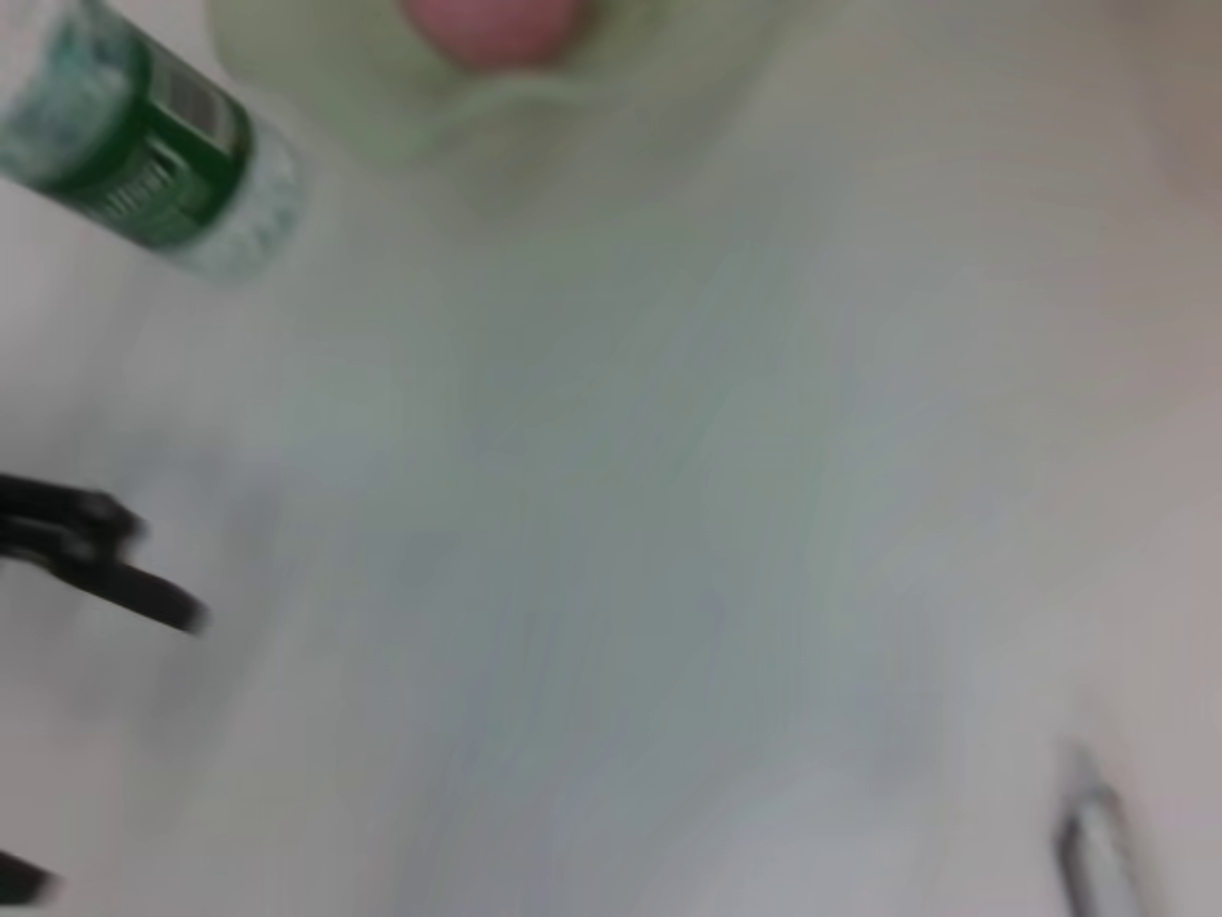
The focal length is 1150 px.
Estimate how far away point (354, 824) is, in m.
0.337
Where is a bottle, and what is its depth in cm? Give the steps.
Location: (144, 144)
Opposite edges: (93, 221), (175, 57)
Apparent span = √((175 - 93)² + (221 - 57)²) = 183 px
True span ≈ 5.6 cm
Distance from the camera = focal length × true span / apparent span = 1150 × 5.6 / 183 = 35.2 cm
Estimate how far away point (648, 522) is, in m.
0.325
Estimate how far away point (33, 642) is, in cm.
40.4
